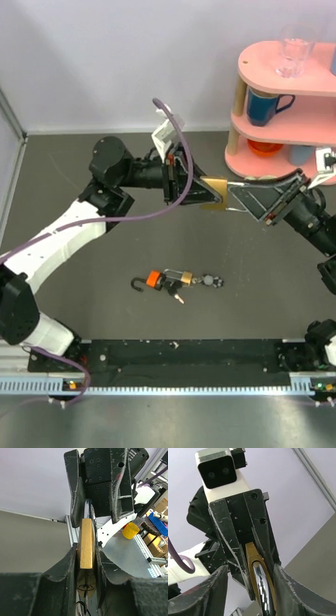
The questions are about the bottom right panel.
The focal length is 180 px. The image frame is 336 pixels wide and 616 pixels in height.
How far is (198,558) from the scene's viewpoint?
1.160 feet

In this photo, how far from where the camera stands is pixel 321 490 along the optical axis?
945 mm

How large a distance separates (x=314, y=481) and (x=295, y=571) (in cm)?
46.1

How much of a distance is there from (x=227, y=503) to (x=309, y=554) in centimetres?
66.4

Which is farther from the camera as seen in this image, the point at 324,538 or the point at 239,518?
the point at 324,538

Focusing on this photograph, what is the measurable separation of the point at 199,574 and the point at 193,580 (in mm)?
471

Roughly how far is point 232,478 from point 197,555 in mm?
181

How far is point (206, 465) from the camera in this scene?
0.704ft

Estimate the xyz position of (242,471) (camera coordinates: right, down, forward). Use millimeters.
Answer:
(-42, -263, 823)

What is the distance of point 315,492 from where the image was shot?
940 mm

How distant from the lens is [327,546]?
76.6 cm

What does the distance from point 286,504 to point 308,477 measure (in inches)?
6.91

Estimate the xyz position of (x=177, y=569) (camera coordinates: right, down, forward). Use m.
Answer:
(-0.157, 0.079, 0.386)

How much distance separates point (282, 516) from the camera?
90.0cm

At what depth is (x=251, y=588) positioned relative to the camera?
165 millimetres

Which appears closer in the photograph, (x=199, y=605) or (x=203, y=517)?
(x=199, y=605)

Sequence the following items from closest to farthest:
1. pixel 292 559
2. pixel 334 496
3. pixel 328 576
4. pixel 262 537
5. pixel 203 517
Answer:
1. pixel 262 537
2. pixel 203 517
3. pixel 328 576
4. pixel 292 559
5. pixel 334 496

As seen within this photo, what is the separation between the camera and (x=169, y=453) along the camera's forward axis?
0.73 metres

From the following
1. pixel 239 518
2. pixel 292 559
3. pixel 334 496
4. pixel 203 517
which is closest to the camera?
pixel 239 518

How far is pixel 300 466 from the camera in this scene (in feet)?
2.96

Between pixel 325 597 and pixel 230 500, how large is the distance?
1.671ft

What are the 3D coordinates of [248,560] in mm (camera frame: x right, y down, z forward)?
(-3, 25, 160)

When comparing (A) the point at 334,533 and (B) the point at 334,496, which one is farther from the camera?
(B) the point at 334,496
